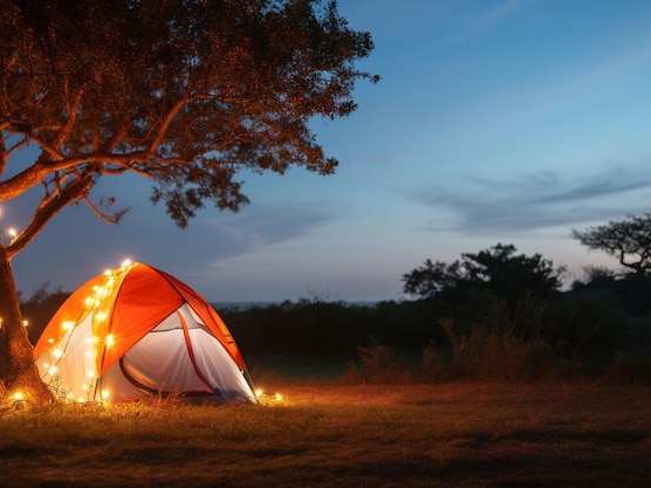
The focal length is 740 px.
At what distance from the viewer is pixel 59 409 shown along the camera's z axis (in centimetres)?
837

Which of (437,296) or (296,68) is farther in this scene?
(437,296)

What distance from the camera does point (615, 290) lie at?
31.0 metres

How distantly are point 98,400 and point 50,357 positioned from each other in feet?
4.67

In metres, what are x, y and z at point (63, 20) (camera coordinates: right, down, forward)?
(-2.87, -2.45, 8.05)

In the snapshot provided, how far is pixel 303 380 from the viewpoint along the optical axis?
14.1m

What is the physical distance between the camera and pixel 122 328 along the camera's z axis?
10.1 metres

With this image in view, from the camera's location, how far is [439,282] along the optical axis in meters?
26.8

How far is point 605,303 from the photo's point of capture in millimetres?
20112

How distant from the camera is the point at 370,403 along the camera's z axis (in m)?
10.4

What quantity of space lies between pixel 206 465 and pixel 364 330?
48.7 ft

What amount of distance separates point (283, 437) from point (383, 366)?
654 cm

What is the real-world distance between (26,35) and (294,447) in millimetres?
5355

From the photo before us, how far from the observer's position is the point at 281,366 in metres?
17.6

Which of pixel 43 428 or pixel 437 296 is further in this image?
pixel 437 296

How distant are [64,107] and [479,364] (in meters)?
8.01

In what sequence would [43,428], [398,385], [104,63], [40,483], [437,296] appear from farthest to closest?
1. [437,296]
2. [398,385]
3. [104,63]
4. [43,428]
5. [40,483]

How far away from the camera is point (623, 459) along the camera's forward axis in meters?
6.25

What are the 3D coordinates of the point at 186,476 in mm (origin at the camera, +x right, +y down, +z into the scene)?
(-1049, 1761, 5556)

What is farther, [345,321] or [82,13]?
[345,321]

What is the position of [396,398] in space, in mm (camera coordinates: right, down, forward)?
(1045, 2280, 10866)

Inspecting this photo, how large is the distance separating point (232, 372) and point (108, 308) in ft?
6.58

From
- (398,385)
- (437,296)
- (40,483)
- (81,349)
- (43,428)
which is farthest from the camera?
(437,296)
